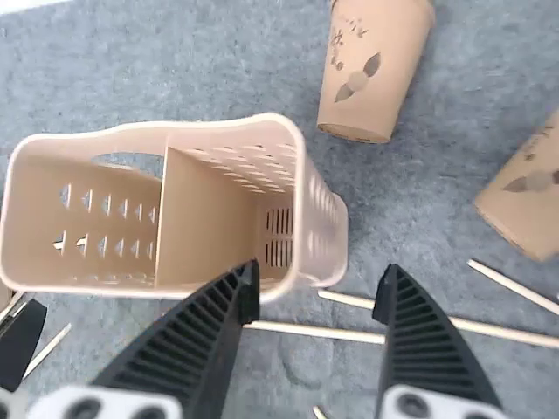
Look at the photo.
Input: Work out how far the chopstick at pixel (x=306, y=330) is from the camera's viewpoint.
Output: 31cm
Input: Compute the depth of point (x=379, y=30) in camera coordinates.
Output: 26cm
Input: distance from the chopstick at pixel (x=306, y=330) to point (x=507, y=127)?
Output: 21cm
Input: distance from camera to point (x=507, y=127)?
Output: 28cm
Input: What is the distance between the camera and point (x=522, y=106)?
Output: 28cm
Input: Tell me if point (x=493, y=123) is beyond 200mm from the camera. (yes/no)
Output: Yes
